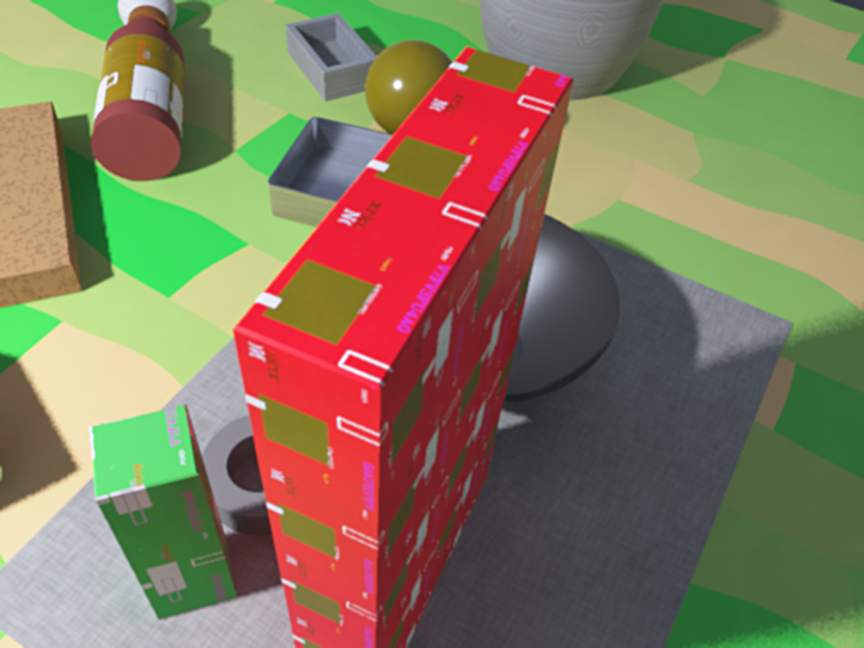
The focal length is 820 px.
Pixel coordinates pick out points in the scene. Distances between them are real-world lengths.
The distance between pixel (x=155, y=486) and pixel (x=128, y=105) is 12.1 inches.
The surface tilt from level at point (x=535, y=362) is 39 deg.
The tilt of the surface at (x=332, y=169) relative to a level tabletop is 0 deg.
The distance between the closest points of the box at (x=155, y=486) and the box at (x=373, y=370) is 1.7 inches.
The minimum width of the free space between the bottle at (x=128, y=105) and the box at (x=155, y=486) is 10.3 inches.
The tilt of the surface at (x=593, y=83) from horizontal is 70 deg.
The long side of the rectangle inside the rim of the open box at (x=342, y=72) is 2.4 inches.
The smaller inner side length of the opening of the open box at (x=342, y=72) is 1.4 inches.
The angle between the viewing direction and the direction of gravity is 41 deg.
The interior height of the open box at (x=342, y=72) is 0.8 inches.
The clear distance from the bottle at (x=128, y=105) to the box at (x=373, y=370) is 10.2 inches.
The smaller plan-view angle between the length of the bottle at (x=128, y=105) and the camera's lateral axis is 80 deg.
